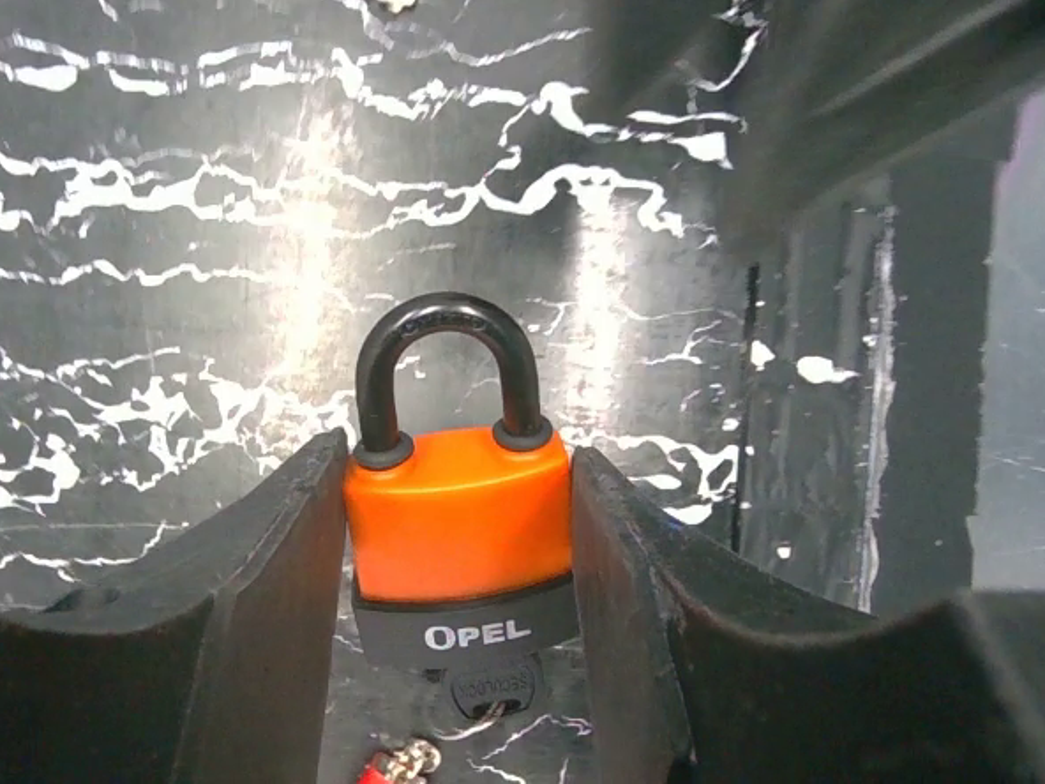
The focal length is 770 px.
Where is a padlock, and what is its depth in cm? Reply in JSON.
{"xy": [454, 493], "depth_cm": 13.2}
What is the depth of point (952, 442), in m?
0.38
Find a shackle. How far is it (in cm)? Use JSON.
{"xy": [438, 311], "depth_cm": 13.6}
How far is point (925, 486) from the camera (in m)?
0.37
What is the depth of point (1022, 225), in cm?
38.2
